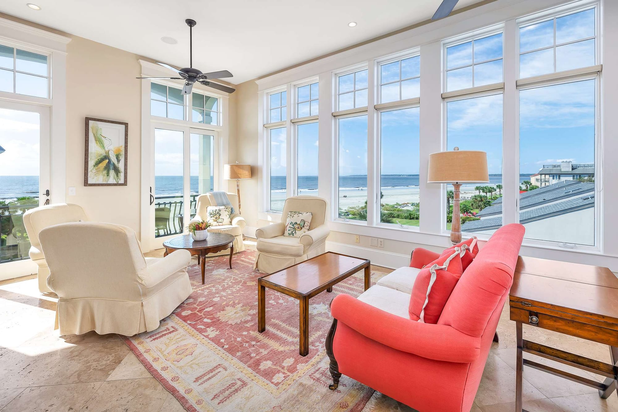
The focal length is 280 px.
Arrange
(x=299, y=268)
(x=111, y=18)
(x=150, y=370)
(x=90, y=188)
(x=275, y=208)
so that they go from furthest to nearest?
(x=275, y=208) > (x=90, y=188) > (x=111, y=18) > (x=299, y=268) > (x=150, y=370)

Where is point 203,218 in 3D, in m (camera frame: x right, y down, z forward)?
(-1.76, 0.21, 4.70)

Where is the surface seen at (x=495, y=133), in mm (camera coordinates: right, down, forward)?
(2126, -831, 3203)

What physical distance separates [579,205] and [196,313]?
153 inches

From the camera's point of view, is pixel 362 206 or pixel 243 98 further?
pixel 243 98

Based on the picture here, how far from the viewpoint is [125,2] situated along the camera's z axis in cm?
311

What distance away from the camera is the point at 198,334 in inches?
87.7

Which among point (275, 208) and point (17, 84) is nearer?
point (17, 84)

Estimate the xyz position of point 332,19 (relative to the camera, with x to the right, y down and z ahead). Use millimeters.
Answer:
(291, -2293, 3459)

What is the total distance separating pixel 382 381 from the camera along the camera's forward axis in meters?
1.39

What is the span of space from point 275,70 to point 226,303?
416 centimetres

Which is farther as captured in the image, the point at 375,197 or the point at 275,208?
the point at 275,208

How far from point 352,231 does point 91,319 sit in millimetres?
3191

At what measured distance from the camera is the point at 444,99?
349 cm

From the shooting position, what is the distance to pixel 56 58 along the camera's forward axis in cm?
367

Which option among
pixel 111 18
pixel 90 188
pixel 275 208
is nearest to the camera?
pixel 111 18

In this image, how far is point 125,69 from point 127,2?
4.65 feet

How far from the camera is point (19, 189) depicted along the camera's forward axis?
3.52m

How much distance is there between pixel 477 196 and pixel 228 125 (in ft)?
15.2

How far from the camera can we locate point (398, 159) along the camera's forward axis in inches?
156

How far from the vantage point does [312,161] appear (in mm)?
4863

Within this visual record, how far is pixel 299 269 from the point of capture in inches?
99.3

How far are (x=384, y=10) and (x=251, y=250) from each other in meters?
3.89
